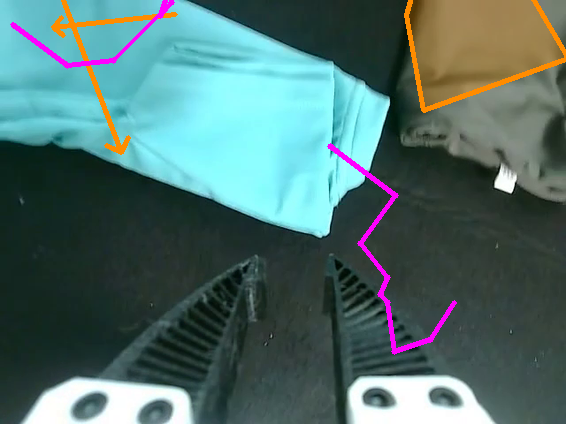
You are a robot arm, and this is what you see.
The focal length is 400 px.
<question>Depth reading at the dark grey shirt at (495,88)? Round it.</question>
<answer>Approximately 28 cm.</answer>
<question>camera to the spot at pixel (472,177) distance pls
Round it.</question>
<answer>30 cm from the camera.</answer>
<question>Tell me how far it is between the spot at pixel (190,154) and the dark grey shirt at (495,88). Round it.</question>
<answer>Estimated: 21 cm.</answer>
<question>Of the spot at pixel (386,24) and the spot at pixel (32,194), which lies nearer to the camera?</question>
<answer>The spot at pixel (32,194), I think.</answer>
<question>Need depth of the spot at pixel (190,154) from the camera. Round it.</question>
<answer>The camera is 24 cm from the spot at pixel (190,154).</answer>
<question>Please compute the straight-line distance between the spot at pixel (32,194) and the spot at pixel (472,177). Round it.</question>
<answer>Roughly 30 cm.</answer>
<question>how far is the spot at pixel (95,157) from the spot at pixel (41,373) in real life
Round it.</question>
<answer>About 14 cm apart.</answer>
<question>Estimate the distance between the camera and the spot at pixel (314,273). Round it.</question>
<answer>Somewhere near 28 cm.</answer>
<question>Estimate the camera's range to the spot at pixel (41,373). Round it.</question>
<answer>It's about 25 cm away.</answer>
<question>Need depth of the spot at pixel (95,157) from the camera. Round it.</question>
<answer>Maybe 26 cm.</answer>
